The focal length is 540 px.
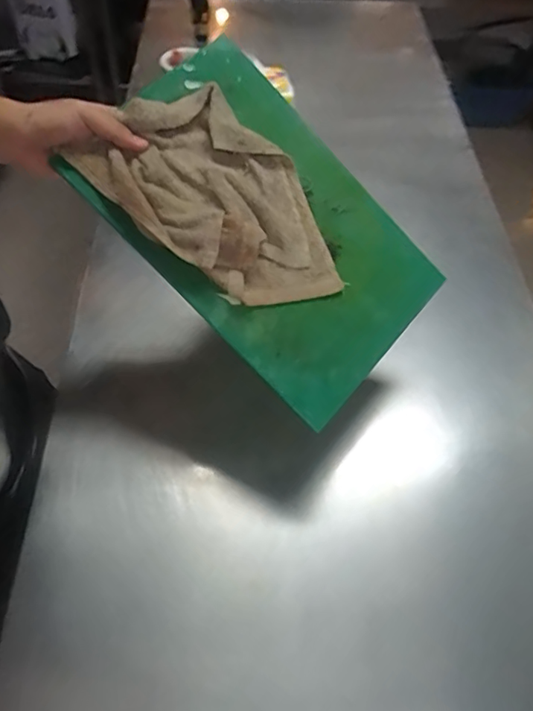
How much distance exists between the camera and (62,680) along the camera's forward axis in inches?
21.79

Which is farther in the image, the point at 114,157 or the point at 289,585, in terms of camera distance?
the point at 289,585

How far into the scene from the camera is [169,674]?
567 millimetres

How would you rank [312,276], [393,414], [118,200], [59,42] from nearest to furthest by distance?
[118,200] → [312,276] → [393,414] → [59,42]

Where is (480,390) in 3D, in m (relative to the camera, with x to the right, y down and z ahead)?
(0.295, 0.048, 0.747)

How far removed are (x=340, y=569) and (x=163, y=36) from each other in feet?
4.214

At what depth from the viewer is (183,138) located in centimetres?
56.5

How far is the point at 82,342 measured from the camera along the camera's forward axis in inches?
32.84

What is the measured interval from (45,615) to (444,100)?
1.220 m

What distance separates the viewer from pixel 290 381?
566mm

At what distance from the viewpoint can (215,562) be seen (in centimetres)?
62.7

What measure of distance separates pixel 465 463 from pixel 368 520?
0.470ft

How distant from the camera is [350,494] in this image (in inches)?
26.10

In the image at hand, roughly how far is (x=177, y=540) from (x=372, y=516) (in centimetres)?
23.3

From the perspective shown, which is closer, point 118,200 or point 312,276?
point 118,200

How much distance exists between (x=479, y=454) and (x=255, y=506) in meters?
0.288

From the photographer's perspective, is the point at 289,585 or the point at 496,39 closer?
the point at 289,585

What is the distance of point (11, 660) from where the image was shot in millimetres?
558

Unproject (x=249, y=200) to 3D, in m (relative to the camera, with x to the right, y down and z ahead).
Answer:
(-0.018, -0.162, 0.567)

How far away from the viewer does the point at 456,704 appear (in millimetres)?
542

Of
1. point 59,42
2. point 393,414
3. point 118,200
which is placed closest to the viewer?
point 118,200

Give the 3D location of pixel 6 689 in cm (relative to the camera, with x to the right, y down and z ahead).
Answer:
(-26.0, 33.2, 54.1)

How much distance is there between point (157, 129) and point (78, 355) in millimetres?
401
